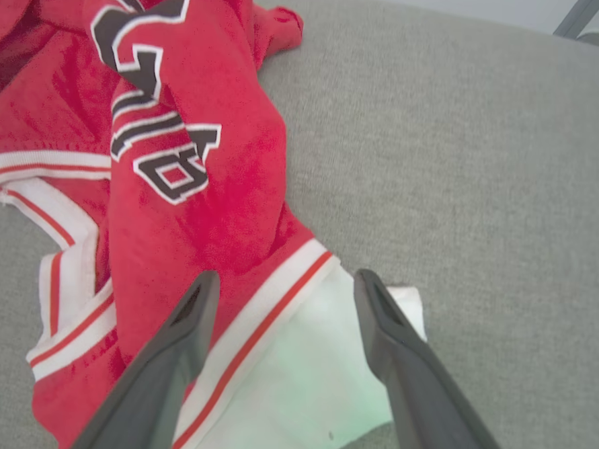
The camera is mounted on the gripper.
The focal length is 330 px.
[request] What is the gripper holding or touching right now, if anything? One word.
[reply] Unclear
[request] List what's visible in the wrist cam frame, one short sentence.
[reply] A red garment with black-and-white lettering and striped trim, pale fabric, a grey surface and two dark gripper fingers.
[request] I want the one farther from the camera, pixel x=127, y=95 or pixel x=571, y=3.
[reply] Looks like pixel x=571, y=3.
[request] What's the camera depth reading for the spot at pixel x=520, y=216? No need to be exact.
[reply] Close to 205 mm.
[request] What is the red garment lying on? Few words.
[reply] On a grey surface
[request] From the camera, how far is the garment at pixel x=197, y=202? No need to be exact.
[reply] Its depth is about 165 mm.
[request] Depth reading at pixel x=503, y=160? No need to be exact.
[reply] The depth is 223 mm.
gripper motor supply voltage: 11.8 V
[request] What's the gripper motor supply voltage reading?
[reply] The gripper motor supply reads 11.8 V.
